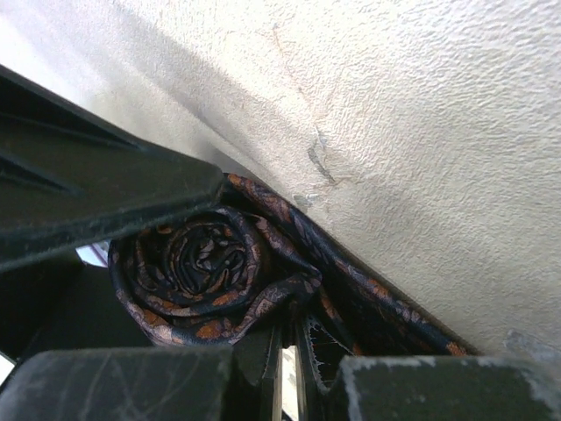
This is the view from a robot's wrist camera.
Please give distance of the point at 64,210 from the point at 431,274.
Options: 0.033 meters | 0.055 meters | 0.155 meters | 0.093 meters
0.093 meters
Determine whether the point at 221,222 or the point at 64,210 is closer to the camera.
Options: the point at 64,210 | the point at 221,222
the point at 64,210
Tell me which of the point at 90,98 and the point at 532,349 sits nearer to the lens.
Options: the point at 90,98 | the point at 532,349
the point at 532,349
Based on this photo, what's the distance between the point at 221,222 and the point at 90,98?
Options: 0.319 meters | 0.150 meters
0.150 meters
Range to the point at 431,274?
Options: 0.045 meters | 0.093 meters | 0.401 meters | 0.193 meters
0.093 meters
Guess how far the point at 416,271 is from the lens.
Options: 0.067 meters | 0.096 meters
0.096 meters
